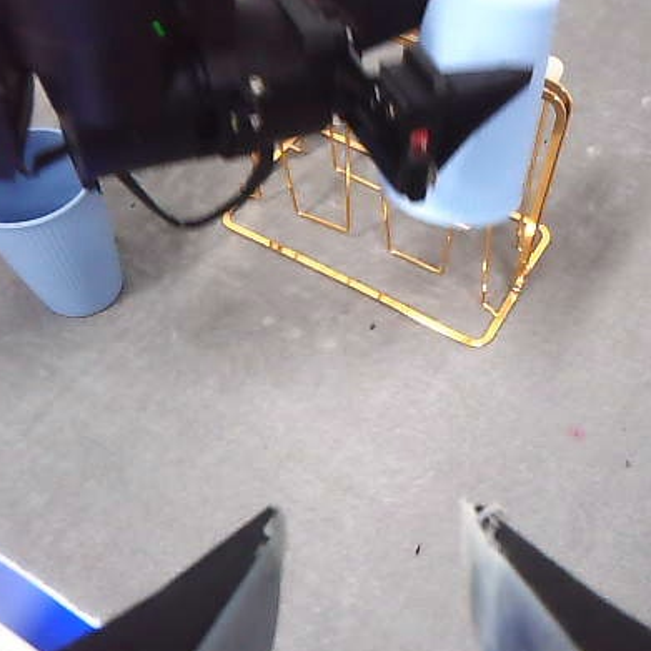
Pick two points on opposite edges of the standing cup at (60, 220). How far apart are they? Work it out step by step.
Physical size ≈ 7.3 cm
Endpoints: (10, 265), (98, 187)
Size in the image = √((98 - 10)² + (265 - 187)²) = 118 px
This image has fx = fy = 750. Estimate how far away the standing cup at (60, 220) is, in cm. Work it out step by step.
Distance = focal length × physical size / size in the image = 750 × 7.3 / 118 = 46.4 cm
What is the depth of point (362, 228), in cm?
56.9
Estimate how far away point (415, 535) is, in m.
0.452
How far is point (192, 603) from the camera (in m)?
0.093
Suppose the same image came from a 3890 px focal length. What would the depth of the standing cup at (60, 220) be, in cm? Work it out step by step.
Distance = focal length × physical size / size in the image = 3890 × 7.3 / 118 = 240.7 cm
